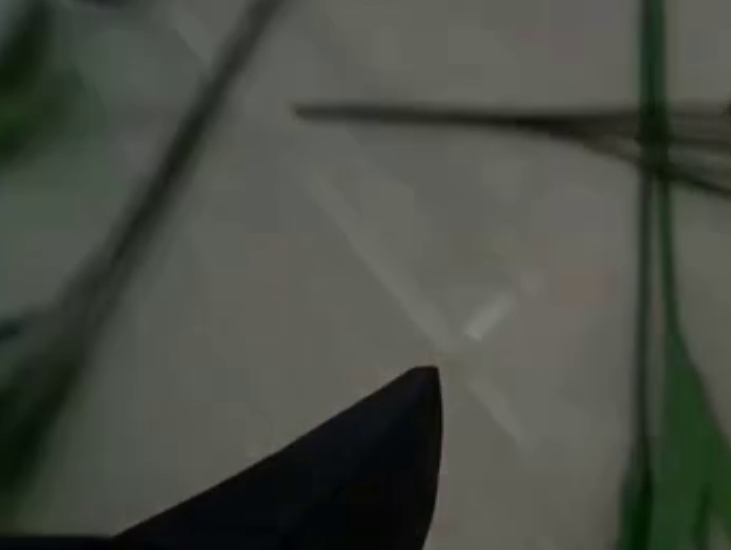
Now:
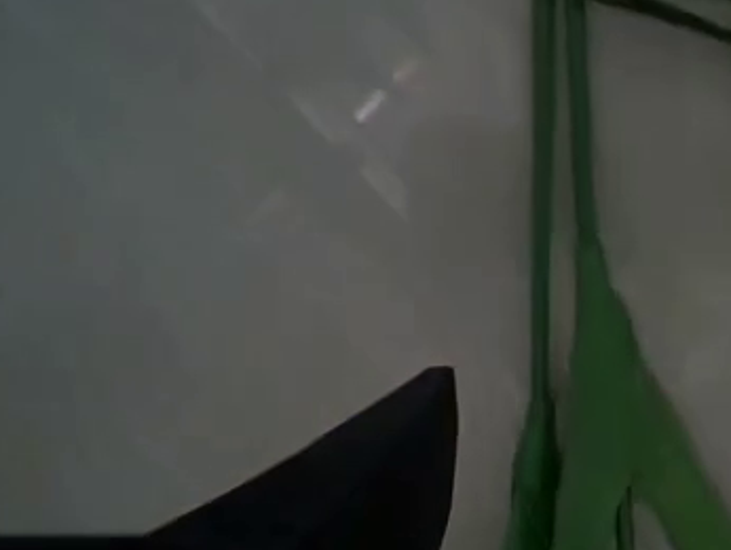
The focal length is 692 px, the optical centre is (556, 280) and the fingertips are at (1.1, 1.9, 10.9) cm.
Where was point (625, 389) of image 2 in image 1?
[698, 429]
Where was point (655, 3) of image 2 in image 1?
[709, 192]
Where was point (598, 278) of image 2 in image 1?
[682, 355]
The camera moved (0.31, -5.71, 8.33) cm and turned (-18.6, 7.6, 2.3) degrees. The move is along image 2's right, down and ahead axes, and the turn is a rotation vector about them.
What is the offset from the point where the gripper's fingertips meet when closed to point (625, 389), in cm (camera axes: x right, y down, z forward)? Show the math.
Same point in image 1: (698, 429)
Lens distortion: small
Without the rotation = (698, 429) rotated by (18.6, -7.6, -2.3) degrees = (603, 197)
Shift in y = 197 - 389 = -192 px
Pixels from centre = 197 - 280 = -83 px
Depth = (focal length * move down - pixels from centre * move ahead) / shift = (692 * (-5.71) - (-83) * 8.33) / (-192) = (-3951.32 - (-691.39)) / (-192) = -3259.93 / (-192) = 17.0 cm
Right of the camera = (x - centre x) * depth / focal length = (625 - 556) * 17.0 / 692 = 1.7 cm
Down from the camera = (y - centre y) * depth / focal length = (389 - 280) * 17.0 / 692 = 2.7 cm
From the fingertips = (right, down, depth) - fingertips = (1.7, 2.7, 17.0) - (1.1, 1.9, 10.9) = (0.6, 0.8, 6.1) cm
Would closing now pinch that exact spot? no
